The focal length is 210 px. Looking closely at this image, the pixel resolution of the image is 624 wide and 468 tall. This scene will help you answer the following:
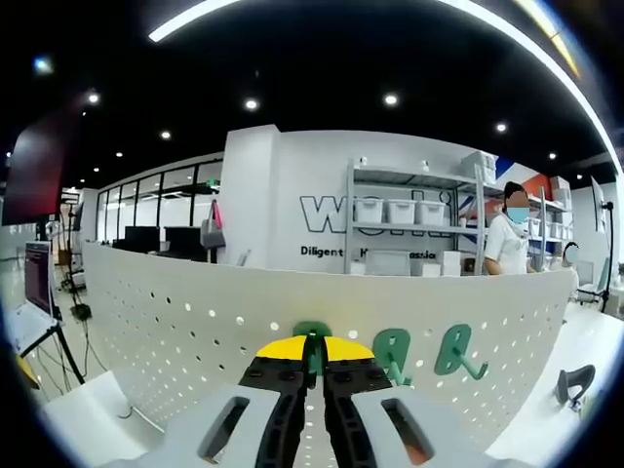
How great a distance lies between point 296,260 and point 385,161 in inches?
68.27

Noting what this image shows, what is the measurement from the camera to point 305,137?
2564mm

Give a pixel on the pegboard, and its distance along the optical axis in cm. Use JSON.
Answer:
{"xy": [175, 322], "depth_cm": 14.2}

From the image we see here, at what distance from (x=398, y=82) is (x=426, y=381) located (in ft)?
8.896

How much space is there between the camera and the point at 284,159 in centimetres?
260.3

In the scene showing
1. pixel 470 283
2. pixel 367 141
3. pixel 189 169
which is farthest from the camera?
pixel 189 169

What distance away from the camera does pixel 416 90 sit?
1.778 metres

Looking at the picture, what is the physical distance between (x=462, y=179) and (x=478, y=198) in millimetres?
280

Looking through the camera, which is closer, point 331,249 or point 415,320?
point 415,320

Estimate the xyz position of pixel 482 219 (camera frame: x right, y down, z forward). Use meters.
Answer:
(1.784, -0.231, 1.663)

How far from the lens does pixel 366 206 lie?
1943mm

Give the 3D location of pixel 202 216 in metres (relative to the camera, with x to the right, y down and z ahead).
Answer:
(-2.010, -0.438, 3.269)

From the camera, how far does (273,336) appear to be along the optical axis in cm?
12.8

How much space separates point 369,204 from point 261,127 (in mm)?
1744

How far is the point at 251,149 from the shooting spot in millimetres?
2387

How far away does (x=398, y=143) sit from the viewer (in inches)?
94.87

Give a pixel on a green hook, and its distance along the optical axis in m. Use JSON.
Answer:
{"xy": [312, 336], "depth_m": 0.116}

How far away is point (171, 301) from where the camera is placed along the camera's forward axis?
141 millimetres

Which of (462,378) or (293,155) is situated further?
(293,155)
